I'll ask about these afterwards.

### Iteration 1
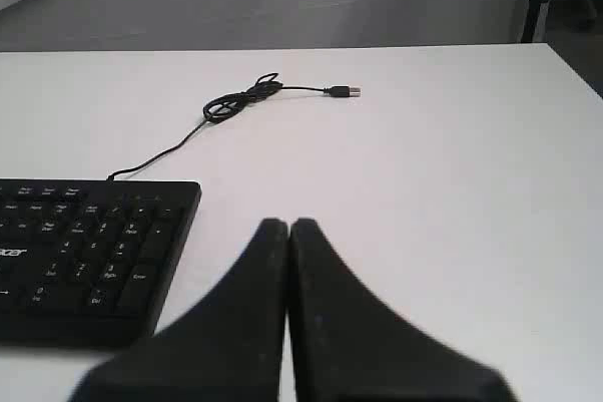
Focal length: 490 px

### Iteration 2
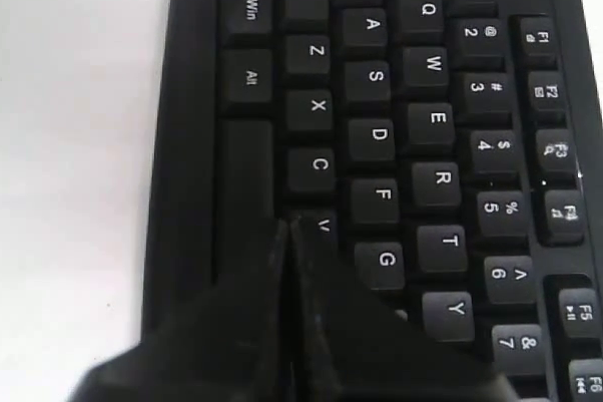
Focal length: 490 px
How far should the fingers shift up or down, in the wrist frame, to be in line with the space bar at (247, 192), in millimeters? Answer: Up: 7 mm
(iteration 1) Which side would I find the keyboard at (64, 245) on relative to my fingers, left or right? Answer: Left
